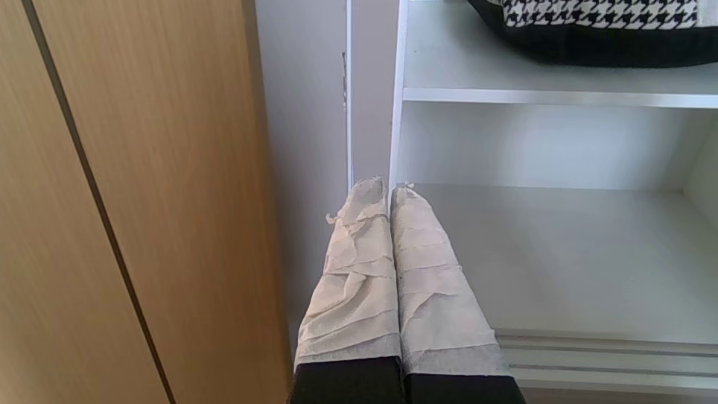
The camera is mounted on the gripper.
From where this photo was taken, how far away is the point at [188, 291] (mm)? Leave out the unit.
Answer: 471
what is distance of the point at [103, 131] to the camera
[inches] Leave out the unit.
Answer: 14
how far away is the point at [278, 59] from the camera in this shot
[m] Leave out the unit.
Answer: 0.48
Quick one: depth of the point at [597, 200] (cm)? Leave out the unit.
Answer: 117
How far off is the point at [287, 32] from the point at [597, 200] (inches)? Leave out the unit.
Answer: 38
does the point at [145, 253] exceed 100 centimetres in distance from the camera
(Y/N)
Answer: N
